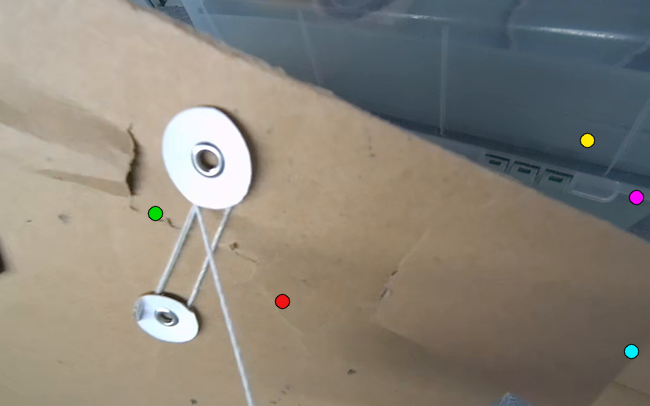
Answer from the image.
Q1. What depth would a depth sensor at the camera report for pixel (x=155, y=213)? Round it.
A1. 0.11 m.

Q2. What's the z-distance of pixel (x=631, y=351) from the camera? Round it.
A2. 0.11 m.

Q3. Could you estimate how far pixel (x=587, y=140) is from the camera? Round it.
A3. 0.29 m.

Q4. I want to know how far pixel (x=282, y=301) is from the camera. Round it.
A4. 0.12 m.

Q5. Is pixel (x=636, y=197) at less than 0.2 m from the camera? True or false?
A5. False.

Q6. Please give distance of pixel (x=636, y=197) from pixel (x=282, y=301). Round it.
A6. 0.28 m.

